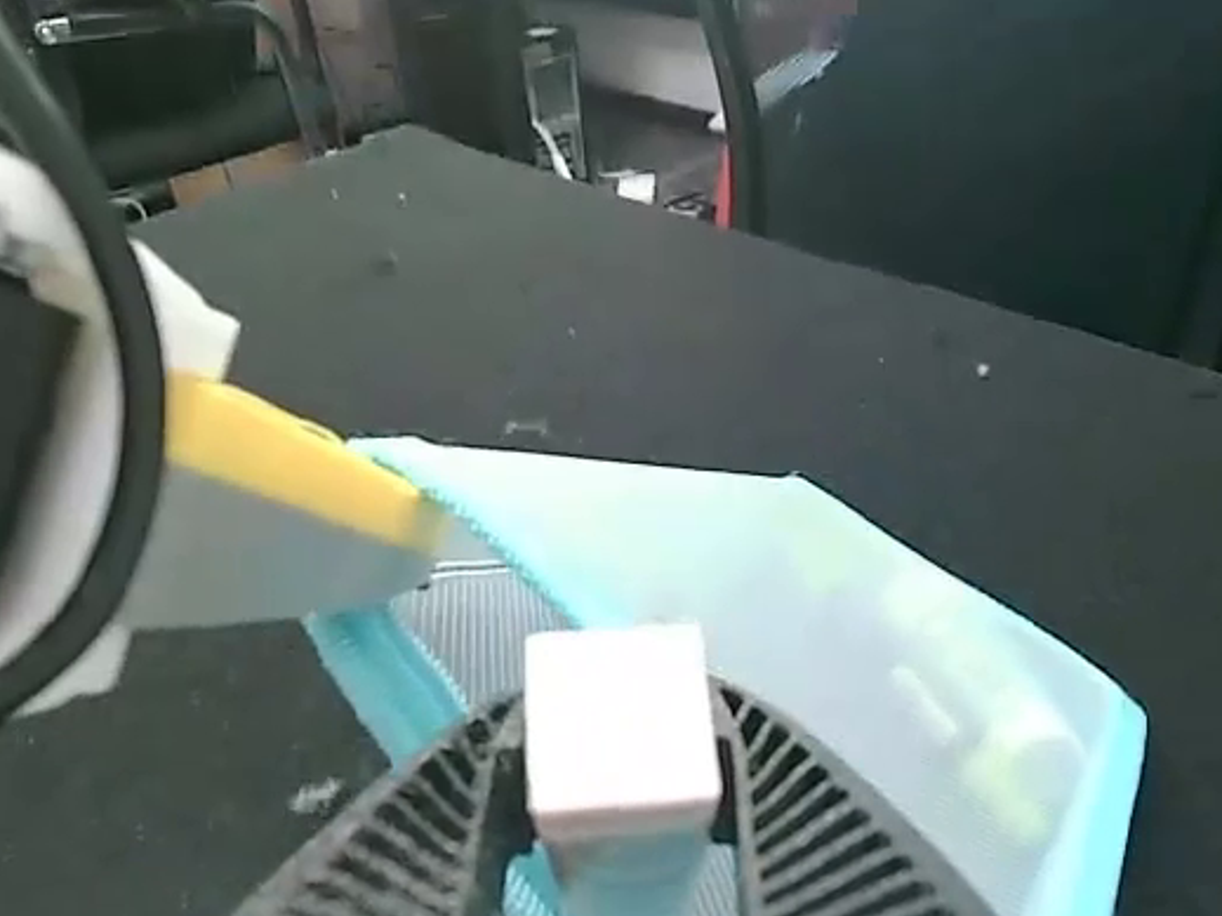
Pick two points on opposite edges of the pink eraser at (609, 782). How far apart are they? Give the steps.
Real size: about 2.0 cm
Endpoints: (529, 788), (719, 775)
Apparent size = sqrt((719 - 529)^2 + (788 - 775)^2) = 190 px
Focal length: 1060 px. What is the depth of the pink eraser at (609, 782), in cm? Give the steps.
Distance = focal length * real size / apparent size = 1060 * 2.0 / 190 = 11.2 cm
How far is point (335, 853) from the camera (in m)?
0.097
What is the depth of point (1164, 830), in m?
0.264
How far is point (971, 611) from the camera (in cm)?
30.3
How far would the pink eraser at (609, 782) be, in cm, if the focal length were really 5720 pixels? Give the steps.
Distance = focal length * real size / apparent size = 5720 * 2.0 / 190 = 60.2 cm
